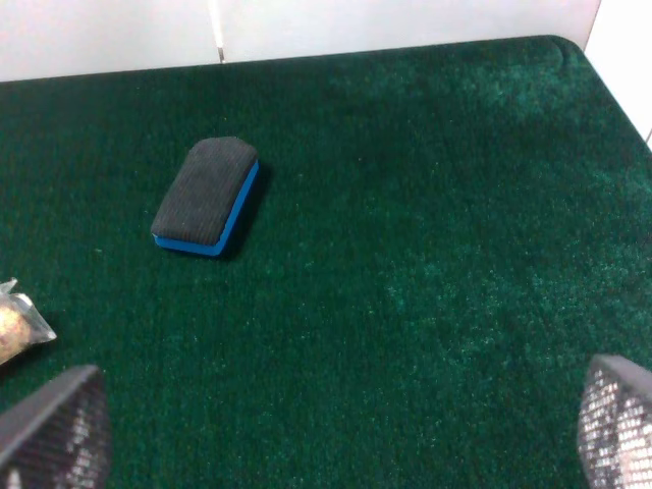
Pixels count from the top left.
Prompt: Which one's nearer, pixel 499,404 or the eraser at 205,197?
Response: pixel 499,404

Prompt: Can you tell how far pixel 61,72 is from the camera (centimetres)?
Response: 64.9

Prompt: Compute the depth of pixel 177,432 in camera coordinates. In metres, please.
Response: 0.389

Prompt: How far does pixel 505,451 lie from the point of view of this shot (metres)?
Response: 0.374

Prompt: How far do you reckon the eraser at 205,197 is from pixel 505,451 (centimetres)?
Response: 28.3

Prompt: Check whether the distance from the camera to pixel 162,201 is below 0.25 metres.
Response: no

